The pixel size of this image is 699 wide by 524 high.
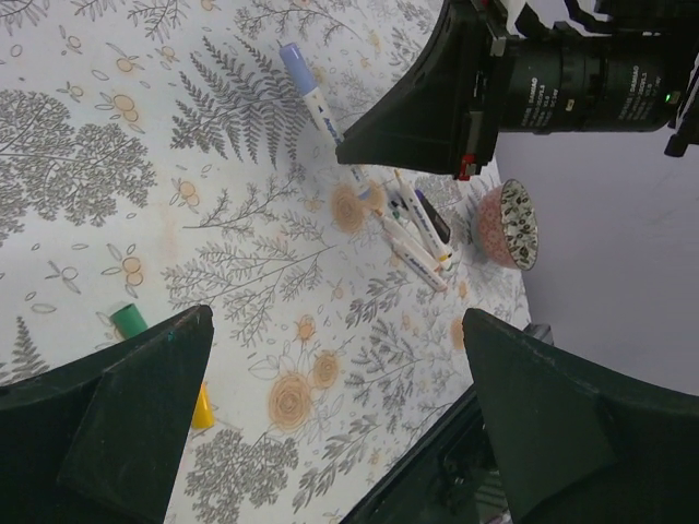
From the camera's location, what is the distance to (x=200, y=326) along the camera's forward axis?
0.139 meters

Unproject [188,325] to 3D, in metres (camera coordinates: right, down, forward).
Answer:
(-0.045, 0.018, 0.127)

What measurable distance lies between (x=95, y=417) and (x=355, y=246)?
0.315m

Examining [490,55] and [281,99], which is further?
[281,99]

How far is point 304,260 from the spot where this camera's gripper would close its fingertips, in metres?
0.191

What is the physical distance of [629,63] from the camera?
0.241 metres

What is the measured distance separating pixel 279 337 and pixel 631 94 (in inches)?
10.60

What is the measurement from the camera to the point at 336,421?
341mm

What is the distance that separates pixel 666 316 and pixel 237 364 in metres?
0.623

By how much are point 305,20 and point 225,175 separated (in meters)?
0.181

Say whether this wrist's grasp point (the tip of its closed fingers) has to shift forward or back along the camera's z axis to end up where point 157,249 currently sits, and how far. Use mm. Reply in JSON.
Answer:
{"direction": "forward", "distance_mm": 103}

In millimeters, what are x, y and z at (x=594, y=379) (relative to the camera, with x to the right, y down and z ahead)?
(50, 22, 84)

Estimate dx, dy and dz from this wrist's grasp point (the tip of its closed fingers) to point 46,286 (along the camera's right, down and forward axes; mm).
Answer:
(-144, -8, 60)

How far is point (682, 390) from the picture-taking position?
24.23 inches

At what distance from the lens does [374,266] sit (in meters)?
0.401

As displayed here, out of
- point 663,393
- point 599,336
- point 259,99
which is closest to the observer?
point 663,393

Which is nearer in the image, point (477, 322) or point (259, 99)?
point (477, 322)

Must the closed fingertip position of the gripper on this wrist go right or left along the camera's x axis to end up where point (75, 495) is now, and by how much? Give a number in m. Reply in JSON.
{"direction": "left", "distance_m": 0.045}

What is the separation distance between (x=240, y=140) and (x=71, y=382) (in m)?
0.254

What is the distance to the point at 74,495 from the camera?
0.244ft

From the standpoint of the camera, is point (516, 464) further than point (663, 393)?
Yes

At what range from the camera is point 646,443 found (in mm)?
61

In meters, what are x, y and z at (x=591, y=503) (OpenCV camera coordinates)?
(0.045, 0.042, 0.075)

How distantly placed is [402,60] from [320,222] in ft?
0.827

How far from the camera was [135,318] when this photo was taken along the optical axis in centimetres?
23.2

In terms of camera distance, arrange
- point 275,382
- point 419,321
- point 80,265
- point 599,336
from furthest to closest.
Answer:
point 599,336 > point 419,321 > point 275,382 > point 80,265

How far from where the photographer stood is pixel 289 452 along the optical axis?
0.304 m
